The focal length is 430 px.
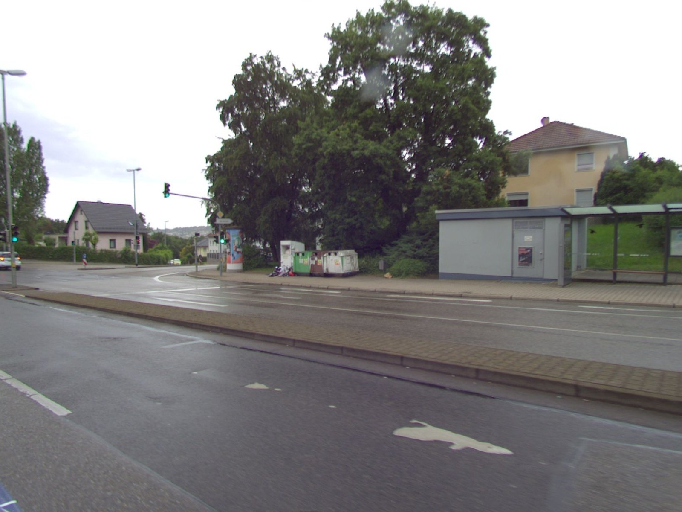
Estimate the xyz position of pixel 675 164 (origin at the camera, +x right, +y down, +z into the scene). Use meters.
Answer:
(22.38, -5.96, 30.24)

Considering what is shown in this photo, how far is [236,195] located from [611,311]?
90.6ft

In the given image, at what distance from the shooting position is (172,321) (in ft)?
30.1

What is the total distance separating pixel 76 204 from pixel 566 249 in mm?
69558

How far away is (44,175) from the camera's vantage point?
53.9 meters

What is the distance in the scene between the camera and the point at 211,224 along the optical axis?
3464 centimetres

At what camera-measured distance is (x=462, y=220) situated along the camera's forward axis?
21.0m

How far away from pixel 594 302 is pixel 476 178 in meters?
13.0

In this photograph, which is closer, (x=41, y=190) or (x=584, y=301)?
(x=584, y=301)

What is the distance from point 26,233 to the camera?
5133 centimetres

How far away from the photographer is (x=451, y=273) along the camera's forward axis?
21435 millimetres

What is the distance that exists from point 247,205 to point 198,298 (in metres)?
19.9

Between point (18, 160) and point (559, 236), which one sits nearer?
point (559, 236)

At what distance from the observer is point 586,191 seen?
3554cm

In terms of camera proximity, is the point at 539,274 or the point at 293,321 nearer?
the point at 293,321

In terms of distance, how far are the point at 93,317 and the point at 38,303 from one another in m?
5.84

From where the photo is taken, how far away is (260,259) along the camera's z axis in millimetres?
32849

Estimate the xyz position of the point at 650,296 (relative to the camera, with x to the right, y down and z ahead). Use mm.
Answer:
(9275, 1174, 13496)

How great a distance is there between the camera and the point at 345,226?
26.1 meters

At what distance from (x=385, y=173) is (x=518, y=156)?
8318mm

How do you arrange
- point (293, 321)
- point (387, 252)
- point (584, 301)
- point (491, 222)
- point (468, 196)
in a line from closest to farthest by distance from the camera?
point (293, 321) < point (584, 301) < point (491, 222) < point (468, 196) < point (387, 252)

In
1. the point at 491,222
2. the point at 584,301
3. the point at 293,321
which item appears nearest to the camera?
the point at 293,321

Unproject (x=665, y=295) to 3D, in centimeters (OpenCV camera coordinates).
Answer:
(972, 115, 1355)
